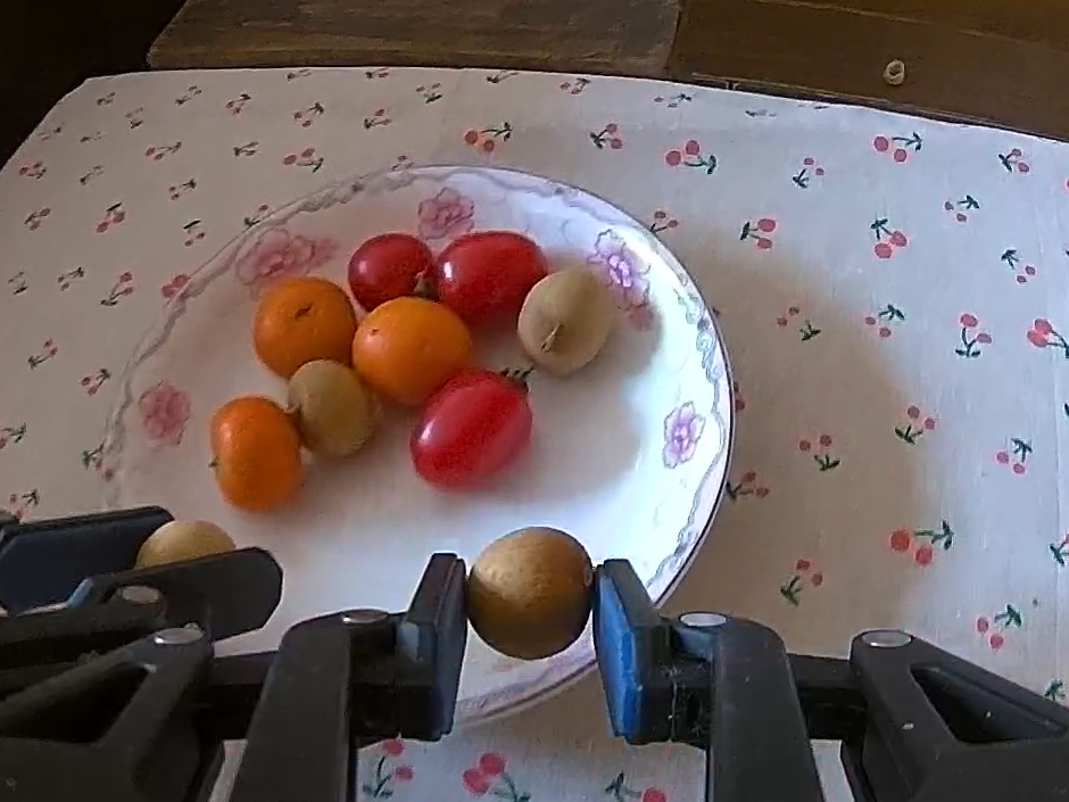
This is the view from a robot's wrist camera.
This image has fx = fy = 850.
**Question:** In the photo, is the tomato at (473,424) further right or further left than the cherry-print cloth at (1017,419)?
**Answer:** left

**Question:** Thinking about the white floral plate at (626,461), would the brown fruit at (530,578) need to go farther away from the camera or closer to the camera to end up in the same spot?
**Answer:** farther

**Question:** To get to the white floral plate at (626,461) in this view, which way must the cherry-print cloth at (1017,419) slide, left or right?
**Answer:** left

